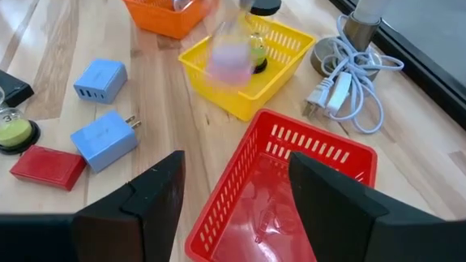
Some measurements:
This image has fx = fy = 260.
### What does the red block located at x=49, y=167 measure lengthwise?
64 millimetres.

